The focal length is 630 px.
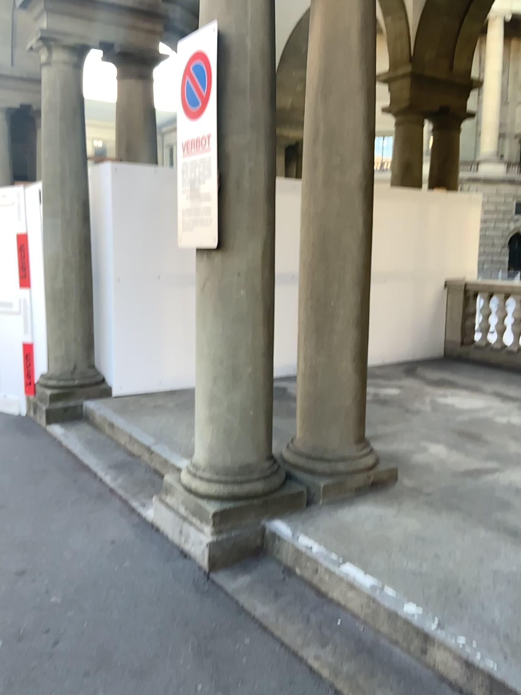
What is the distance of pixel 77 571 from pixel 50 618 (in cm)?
38

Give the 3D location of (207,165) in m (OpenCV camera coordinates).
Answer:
(-0.26, -0.90, 3.10)

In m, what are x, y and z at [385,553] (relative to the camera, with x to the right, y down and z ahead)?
(0.56, 0.91, 2.83)

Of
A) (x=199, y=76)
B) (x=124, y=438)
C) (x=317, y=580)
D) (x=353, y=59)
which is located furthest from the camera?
(x=124, y=438)

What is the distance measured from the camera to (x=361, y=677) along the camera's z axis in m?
2.26

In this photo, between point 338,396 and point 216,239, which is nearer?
point 216,239

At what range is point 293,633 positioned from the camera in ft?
8.23

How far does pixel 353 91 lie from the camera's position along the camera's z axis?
3352 mm

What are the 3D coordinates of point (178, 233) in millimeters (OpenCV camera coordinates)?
(-427, -591, 3275)

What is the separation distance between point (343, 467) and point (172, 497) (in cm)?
96

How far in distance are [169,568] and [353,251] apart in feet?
6.22

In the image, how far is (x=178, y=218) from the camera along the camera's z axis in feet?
10.8

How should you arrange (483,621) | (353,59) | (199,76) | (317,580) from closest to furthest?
(483,621) < (317,580) < (199,76) < (353,59)

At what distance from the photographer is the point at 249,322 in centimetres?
320

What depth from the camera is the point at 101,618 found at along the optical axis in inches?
104

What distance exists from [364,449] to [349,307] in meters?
0.84

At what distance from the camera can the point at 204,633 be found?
2.52 metres

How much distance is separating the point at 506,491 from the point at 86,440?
3059 millimetres

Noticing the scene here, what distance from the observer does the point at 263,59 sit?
120 inches

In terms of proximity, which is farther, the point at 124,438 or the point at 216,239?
the point at 124,438

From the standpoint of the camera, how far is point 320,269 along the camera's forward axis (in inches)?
140

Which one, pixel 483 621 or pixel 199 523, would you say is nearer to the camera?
pixel 483 621

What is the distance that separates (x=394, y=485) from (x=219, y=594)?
127 cm
